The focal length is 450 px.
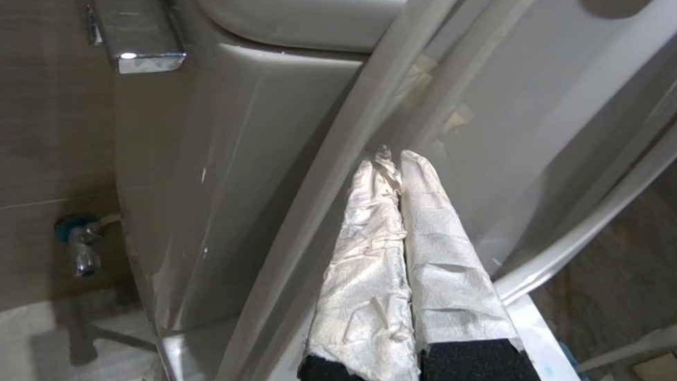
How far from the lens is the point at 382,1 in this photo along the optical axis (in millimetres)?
165

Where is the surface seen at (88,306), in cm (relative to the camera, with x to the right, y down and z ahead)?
(-42.9, 19.9, 77.7)

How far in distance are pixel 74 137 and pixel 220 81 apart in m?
0.399

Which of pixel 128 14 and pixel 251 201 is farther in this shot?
pixel 251 201

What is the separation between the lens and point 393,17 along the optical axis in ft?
0.560

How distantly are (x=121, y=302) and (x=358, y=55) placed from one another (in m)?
0.772

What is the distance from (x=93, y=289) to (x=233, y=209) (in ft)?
2.259

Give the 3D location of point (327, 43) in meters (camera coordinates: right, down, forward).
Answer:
(-0.004, -0.055, 0.171)

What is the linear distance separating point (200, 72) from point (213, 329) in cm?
23.3

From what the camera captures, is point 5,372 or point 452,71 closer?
point 452,71

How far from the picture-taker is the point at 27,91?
0.430m

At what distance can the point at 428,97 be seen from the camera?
159mm

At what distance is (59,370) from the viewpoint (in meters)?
0.703

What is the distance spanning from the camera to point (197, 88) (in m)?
0.195

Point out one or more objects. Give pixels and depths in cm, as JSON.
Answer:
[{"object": "chrome flush lever", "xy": [137, 49], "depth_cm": 16.8}]

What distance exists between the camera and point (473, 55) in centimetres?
14.9

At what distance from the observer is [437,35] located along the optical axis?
14.8 cm

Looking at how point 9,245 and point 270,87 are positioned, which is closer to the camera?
point 270,87
